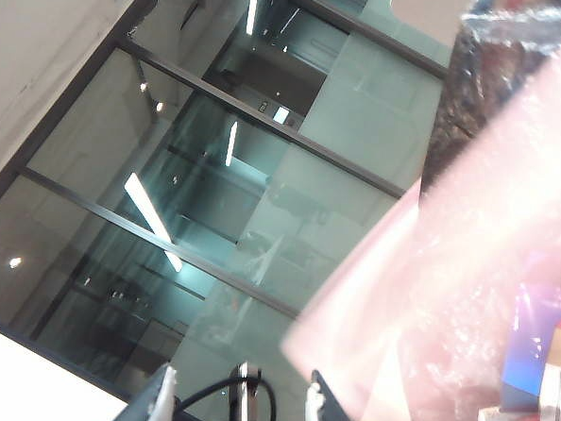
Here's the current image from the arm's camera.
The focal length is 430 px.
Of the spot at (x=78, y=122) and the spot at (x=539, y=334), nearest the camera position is the spot at (x=539, y=334).
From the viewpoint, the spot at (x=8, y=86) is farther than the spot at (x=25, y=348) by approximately one hundred thirty-five centimetres.
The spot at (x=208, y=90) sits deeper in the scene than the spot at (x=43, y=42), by seventy-six centimetres.
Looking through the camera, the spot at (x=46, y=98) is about two hundred fifty-four centimetres away.
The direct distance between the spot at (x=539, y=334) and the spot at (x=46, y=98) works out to two hundred ninety centimetres.
